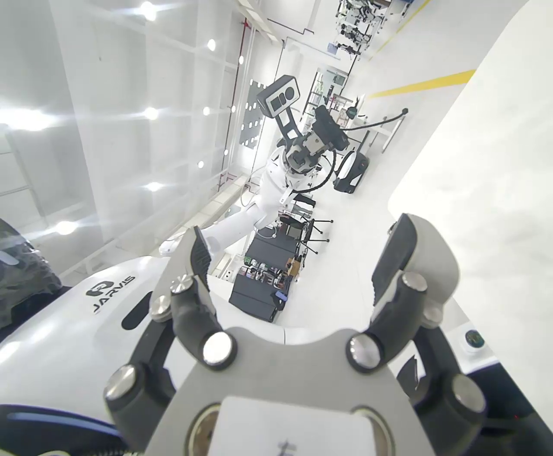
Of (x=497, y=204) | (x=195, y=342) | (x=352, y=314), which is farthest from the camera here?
(x=352, y=314)

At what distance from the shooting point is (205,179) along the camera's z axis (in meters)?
7.33

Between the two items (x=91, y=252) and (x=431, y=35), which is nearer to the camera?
(x=431, y=35)

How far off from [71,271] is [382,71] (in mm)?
7819

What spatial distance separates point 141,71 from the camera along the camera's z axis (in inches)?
160.96

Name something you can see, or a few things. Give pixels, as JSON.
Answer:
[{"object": "zip tie", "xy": [376, 124]}]

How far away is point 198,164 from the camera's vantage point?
263.41 inches

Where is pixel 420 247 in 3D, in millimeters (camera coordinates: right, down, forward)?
(51, 14, 77)

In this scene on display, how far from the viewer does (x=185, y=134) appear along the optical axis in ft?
18.73

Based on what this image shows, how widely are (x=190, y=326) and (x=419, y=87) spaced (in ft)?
10.42

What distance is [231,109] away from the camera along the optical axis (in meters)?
7.37

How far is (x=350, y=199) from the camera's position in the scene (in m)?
3.25

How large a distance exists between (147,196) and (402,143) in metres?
6.05

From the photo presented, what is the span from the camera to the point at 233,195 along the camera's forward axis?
26.422 feet

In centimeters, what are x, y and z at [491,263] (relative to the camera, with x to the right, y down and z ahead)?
(33.0, 8.4, 32.0)

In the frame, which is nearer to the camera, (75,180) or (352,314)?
(352,314)

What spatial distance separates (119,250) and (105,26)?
4730 mm

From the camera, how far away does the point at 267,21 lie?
617.5 centimetres
